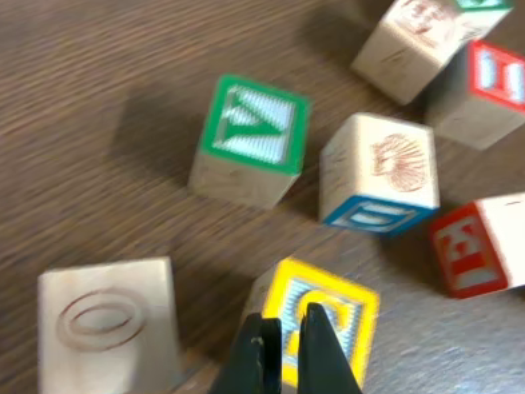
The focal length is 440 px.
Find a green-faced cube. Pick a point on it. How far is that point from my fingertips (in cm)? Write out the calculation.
Where the fingertips would meet: at (268, 335), depth ~ 9.5 cm
Green-faced cube: at (247, 167), depth ~ 13.1 cm
Ahead = object depth - fingertip depth = 13.1 - 9.5 = 3.6 cm
Right of the fingertips ~ -0.7 cm
Down from the fingertips ~ -3.8 cm
Straight-line distance = sqrt(ahead**2 + right**2 + down**2) = sqrt(3.6**2 + (-0.7)**2 + (-3.8)**2) = 5.3 cm
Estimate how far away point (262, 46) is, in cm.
18.9
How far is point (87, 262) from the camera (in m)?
0.135
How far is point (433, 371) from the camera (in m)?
0.150
